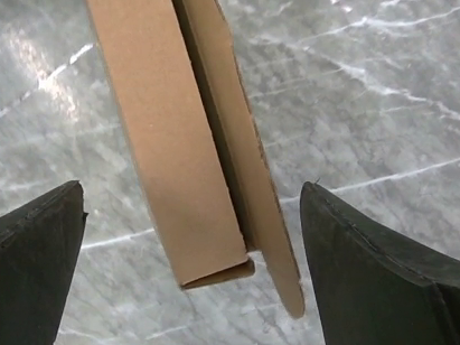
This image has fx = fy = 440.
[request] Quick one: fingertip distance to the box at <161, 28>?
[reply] It's 56 millimetres.
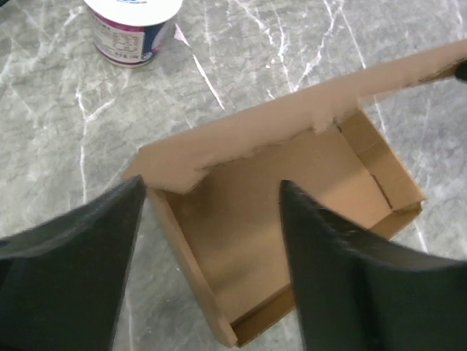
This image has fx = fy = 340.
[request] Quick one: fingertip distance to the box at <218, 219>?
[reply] It's 109 millimetres.
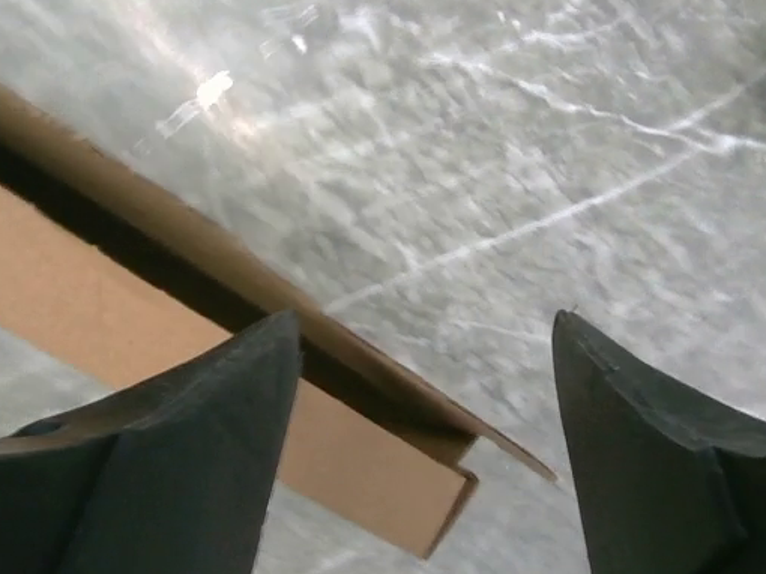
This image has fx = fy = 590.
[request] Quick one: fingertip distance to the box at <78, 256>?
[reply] It's 93 millimetres.
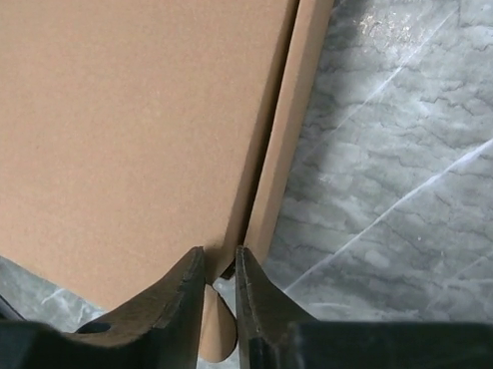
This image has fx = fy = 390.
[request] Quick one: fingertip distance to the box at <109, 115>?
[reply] It's 76 millimetres.
